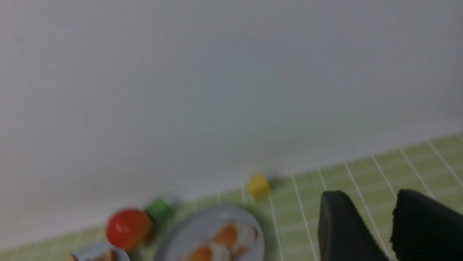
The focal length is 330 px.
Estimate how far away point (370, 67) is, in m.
0.488
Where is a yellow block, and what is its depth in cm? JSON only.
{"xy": [259, 189], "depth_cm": 56.6}
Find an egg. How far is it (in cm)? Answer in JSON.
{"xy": [237, 235], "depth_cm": 54.1}
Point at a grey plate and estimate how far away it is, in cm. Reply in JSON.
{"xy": [196, 229], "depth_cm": 57.9}
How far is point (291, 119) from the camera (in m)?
0.545
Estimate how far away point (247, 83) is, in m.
0.492
